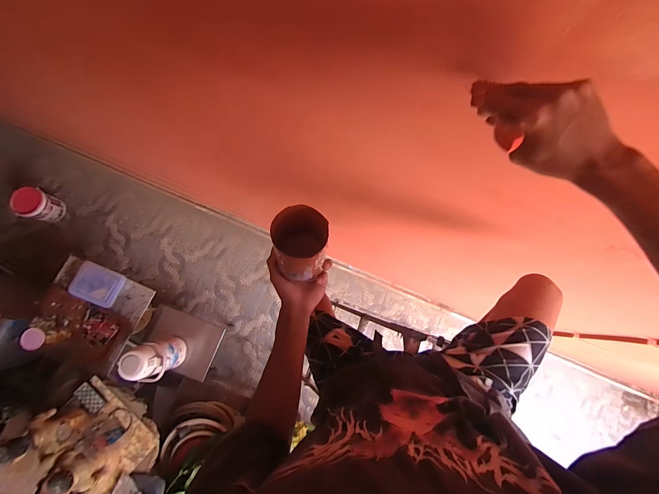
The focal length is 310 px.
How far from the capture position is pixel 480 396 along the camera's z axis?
533 millimetres

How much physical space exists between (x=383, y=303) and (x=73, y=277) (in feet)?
5.56

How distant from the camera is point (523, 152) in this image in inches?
12.43

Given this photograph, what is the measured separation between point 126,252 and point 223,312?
0.70 meters

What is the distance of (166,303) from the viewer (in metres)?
1.89

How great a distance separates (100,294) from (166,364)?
52.3 cm

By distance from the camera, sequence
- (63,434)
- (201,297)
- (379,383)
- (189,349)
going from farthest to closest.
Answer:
(201,297), (189,349), (63,434), (379,383)

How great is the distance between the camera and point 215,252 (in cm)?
198.5

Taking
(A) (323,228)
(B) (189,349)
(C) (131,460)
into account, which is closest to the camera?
(A) (323,228)

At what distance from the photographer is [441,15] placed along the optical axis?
1.45 meters

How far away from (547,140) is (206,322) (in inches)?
73.36

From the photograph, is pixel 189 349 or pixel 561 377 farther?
pixel 561 377

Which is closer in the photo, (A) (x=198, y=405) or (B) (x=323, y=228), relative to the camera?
(B) (x=323, y=228)

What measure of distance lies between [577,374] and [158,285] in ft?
8.77

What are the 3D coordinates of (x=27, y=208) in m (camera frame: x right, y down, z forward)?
(-1.665, -0.211, 1.698)

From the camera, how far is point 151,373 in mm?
1282

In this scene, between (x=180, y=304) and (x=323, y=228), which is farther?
(x=180, y=304)

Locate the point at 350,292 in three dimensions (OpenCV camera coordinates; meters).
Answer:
(0.137, 0.296, 2.019)

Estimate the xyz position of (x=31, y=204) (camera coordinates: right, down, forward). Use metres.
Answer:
(-1.651, -0.236, 1.708)

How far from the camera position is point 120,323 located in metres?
1.52

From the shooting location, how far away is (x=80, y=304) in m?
1.47

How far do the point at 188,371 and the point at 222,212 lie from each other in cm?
104.4

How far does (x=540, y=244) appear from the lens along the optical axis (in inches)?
64.43
